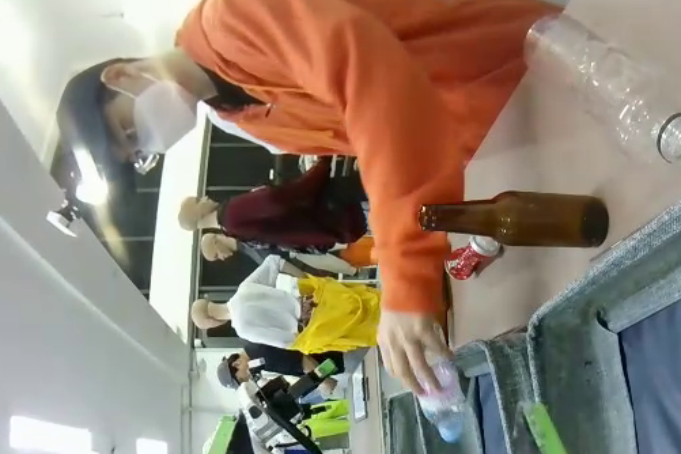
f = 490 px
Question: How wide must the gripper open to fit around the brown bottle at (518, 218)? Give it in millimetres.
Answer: Roughly 51 millimetres

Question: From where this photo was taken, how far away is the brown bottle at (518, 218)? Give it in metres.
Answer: Roughly 0.442 metres

